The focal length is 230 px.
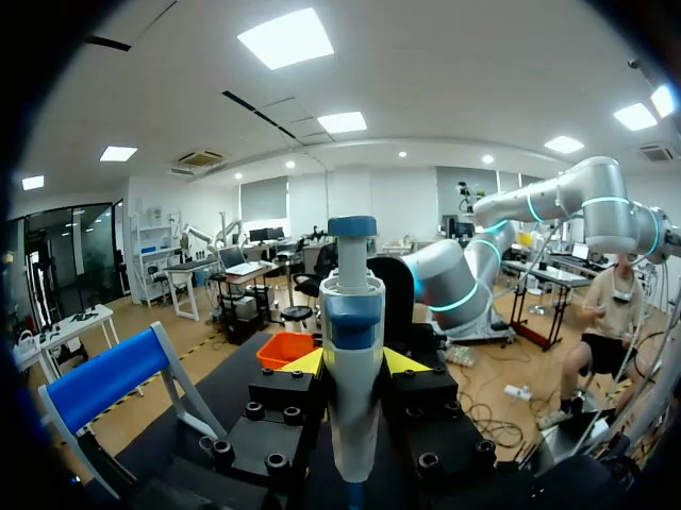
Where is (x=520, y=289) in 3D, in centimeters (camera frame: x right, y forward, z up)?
(211.9, 223.5, -30.1)

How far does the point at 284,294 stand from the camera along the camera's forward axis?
142.43 inches

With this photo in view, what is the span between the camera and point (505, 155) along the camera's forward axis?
3223 mm

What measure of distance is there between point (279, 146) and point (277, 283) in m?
2.61

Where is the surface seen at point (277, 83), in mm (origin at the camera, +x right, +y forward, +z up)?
(-720, 1571, 1774)

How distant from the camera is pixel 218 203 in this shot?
5.20 m

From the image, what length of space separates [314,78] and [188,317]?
11.115ft

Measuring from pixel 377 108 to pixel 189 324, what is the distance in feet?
12.28

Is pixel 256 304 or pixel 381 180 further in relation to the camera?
pixel 381 180

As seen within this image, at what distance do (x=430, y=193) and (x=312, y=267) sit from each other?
323.7cm

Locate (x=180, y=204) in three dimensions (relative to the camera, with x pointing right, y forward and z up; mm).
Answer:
(-3892, 3921, 1393)

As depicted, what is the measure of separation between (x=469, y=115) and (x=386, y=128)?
129.1 cm

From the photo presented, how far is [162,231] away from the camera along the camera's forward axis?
352.5 cm

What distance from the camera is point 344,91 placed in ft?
6.22

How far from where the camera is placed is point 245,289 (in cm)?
295.9

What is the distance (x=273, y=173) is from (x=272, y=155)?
1444 millimetres

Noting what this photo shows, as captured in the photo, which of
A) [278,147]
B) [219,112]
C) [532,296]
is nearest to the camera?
[219,112]

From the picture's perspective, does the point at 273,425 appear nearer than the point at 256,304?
Yes

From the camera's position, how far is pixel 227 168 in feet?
12.58

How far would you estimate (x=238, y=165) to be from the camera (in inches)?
149.96

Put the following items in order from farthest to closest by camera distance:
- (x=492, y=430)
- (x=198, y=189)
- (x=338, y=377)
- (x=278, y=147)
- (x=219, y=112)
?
(x=198, y=189) → (x=278, y=147) → (x=219, y=112) → (x=492, y=430) → (x=338, y=377)

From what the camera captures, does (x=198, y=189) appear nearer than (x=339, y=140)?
No

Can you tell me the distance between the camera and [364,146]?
355.2 cm
